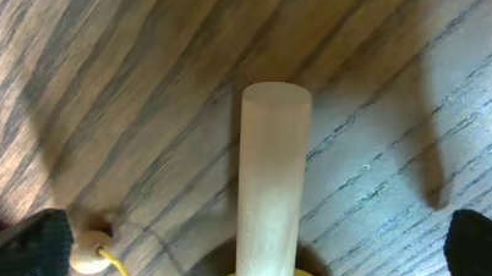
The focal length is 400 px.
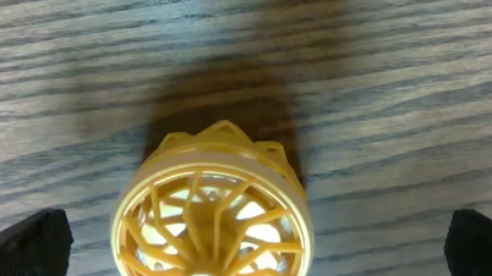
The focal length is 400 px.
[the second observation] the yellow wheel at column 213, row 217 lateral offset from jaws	Left 9 mm
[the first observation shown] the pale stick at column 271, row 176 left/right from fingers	Right 4 mm
